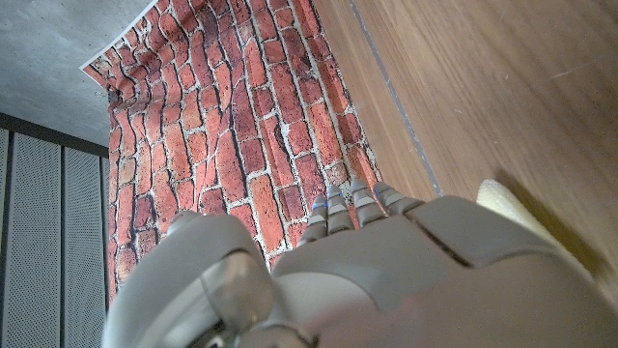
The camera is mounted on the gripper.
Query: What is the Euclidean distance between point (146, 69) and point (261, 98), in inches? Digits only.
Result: 22.8
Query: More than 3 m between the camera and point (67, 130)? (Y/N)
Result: N
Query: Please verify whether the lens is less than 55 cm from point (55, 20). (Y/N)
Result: N
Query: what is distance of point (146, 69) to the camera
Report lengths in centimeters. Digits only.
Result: 84.8
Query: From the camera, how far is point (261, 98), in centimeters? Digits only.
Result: 62.2
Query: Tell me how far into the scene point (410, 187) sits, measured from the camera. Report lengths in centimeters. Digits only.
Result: 36.7
